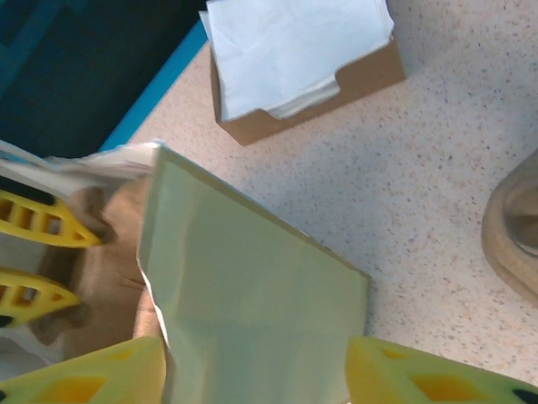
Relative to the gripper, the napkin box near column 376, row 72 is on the right.
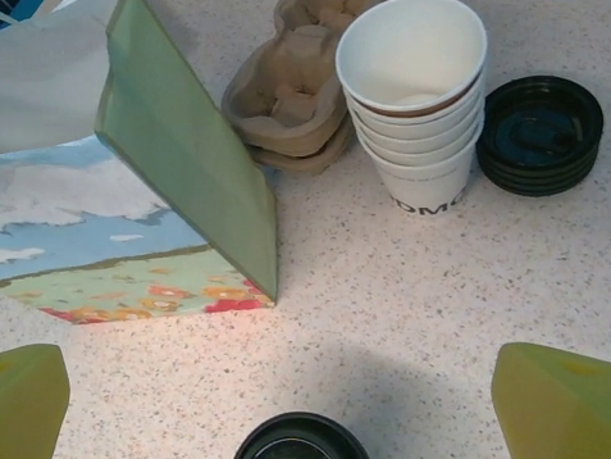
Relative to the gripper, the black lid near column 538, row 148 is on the right.
